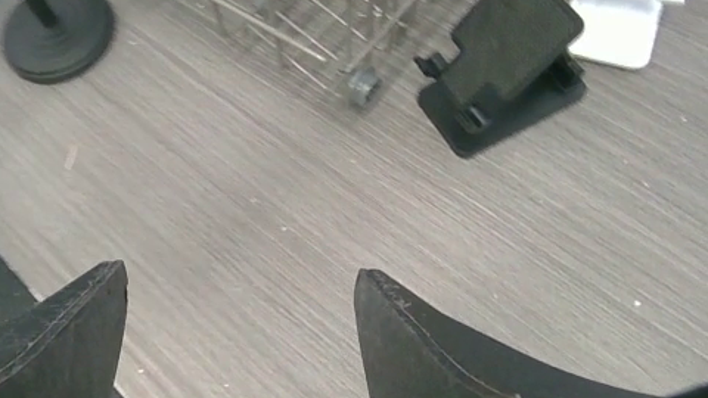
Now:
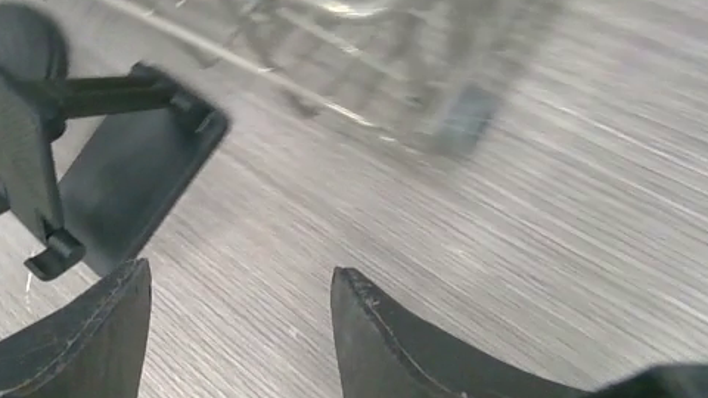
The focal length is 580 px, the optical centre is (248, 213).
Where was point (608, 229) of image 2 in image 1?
[434, 159]
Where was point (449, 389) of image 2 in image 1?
on the gripper
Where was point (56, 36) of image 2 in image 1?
[110, 12]
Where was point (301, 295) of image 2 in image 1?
[261, 182]
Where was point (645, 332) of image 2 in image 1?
[445, 210]
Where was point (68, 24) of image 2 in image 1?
[117, 5]
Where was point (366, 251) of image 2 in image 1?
[303, 160]
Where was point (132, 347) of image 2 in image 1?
on the gripper
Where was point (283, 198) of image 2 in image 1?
[256, 127]
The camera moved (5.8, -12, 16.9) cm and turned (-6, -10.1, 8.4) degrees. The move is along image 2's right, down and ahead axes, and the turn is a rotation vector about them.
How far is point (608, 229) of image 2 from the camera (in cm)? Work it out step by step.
Same point in image 1: (434, 159)
Lens distortion: small
Without the rotation = (434, 159) rotated by (6, 10.1, -8.4) degrees = (543, 53)
Disparity in y = 53 - 229 = -176 px
Pixels from centre = 53 - 213 = -160 px
Depth = (focal length × move down - pixels from centre × move ahead) / disparity = (580 × (-12) - (-160) × 16.9) / (-176) = (-6960 - (-2704)) / (-176) = -4256 / (-176) = 24.2 cm
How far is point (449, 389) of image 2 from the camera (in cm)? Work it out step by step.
Same point in image 1: it moves with the camera, so can't triangulate
Depth ≈ 7.2 cm
